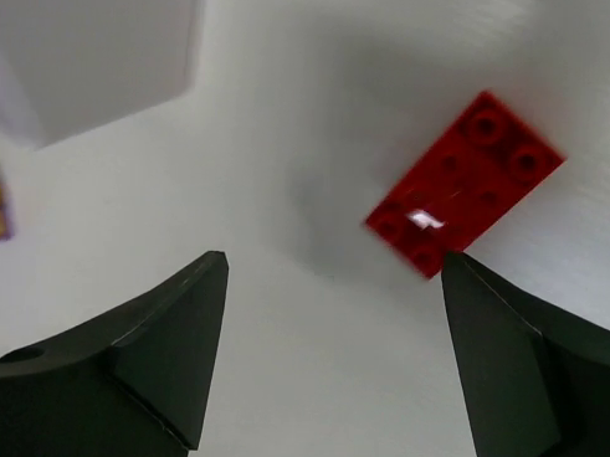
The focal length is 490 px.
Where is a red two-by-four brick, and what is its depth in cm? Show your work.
Location: (490, 160)
Opposite edges: (402, 255), (524, 124)
Apparent size = √((524 - 402)² + (255 - 124)²) = 179 px
Actual size ≈ 6.0 cm
Depth = focal length × actual size / apparent size = 490 × 6.0 / 179 = 16.4 cm
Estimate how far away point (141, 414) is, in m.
0.084
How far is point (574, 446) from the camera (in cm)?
6.8
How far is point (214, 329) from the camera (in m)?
0.133
